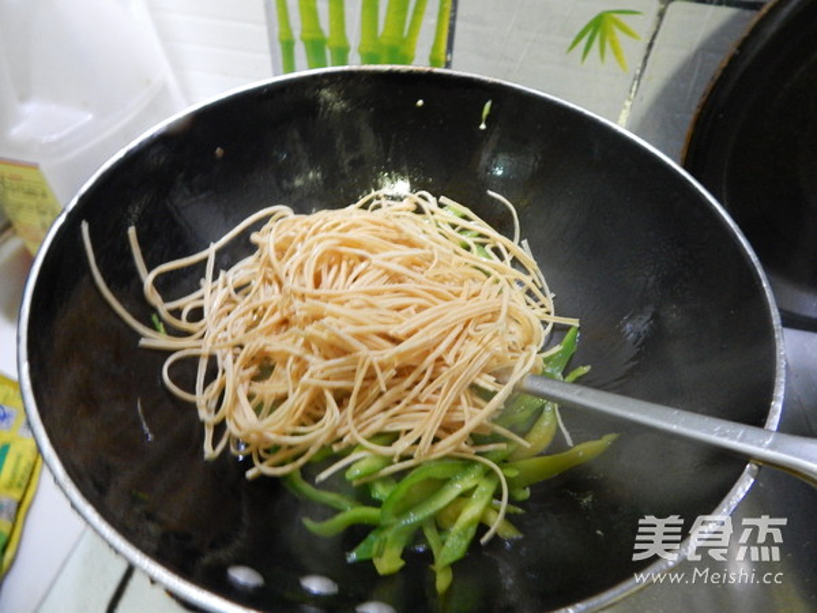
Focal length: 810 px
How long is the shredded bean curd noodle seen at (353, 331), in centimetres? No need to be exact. 18
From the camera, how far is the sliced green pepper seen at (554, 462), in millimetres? 322
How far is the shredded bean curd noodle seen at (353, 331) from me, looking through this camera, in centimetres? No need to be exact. 34
